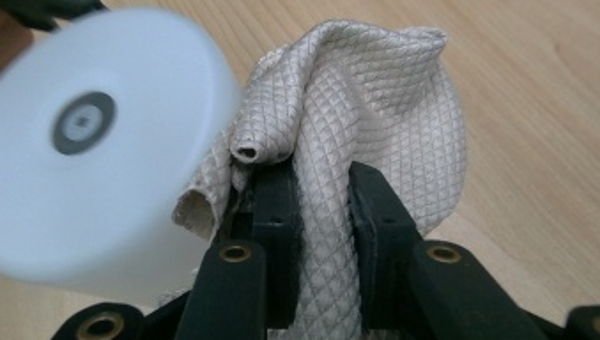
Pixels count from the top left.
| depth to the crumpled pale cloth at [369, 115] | 11.9 cm |
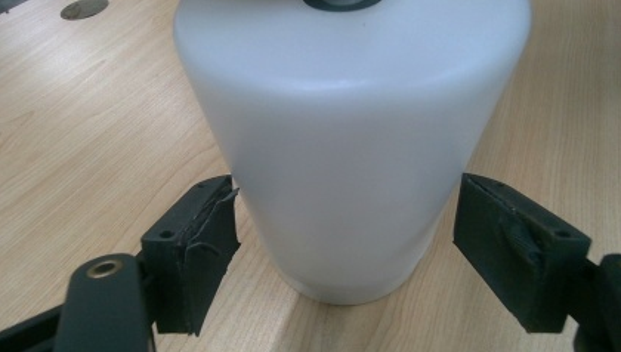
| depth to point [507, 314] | 14.2 cm |
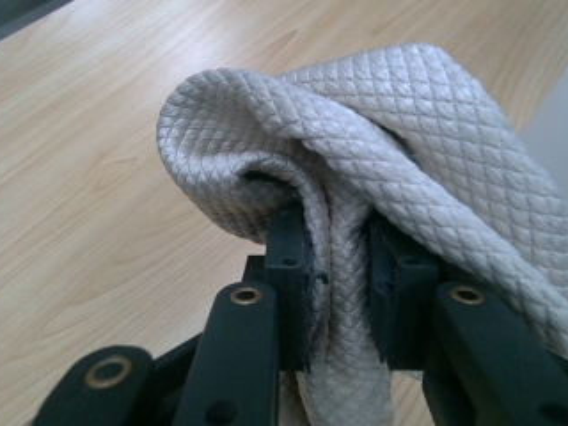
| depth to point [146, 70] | 30.1 cm |
